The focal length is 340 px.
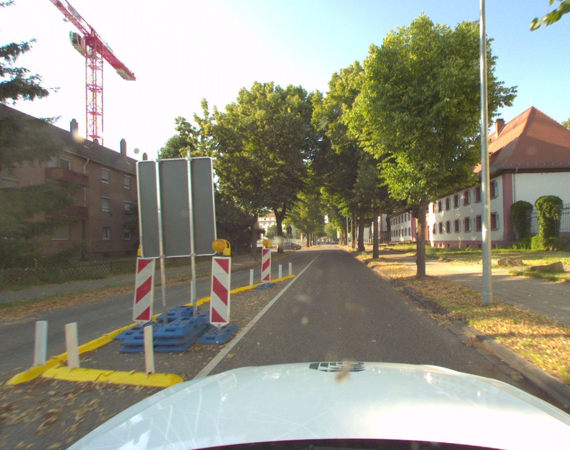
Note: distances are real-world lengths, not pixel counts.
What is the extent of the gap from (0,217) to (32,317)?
7918mm

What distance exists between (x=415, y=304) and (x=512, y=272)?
5803mm

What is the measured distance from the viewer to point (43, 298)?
10496 mm

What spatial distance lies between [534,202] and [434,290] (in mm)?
25409

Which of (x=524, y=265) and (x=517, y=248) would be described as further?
(x=517, y=248)

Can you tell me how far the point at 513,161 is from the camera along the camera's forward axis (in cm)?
2706

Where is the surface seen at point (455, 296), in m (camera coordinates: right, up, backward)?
(4.11, -1.67, -7.46)

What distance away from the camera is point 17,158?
14.4m

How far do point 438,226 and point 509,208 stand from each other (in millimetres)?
19237

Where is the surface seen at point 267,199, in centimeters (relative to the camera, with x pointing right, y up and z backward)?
(-92, 167, -2263)

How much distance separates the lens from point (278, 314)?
715 cm

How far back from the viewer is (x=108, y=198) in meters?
36.2

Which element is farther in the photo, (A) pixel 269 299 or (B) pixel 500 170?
(B) pixel 500 170

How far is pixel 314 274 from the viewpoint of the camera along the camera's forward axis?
582 inches

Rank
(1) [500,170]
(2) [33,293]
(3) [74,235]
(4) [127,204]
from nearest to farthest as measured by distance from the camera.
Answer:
(2) [33,293] → (1) [500,170] → (3) [74,235] → (4) [127,204]

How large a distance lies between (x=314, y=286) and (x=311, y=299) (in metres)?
2.52

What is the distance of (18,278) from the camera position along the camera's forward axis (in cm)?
1258

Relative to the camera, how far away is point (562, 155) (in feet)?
87.9

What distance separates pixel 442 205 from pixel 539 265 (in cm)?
3364

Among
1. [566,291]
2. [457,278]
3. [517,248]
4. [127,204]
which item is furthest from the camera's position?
[127,204]

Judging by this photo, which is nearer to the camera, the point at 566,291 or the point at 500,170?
the point at 566,291

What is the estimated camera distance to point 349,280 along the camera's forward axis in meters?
12.6

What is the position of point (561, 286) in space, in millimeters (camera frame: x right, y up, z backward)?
(7120, -1552, -7637)
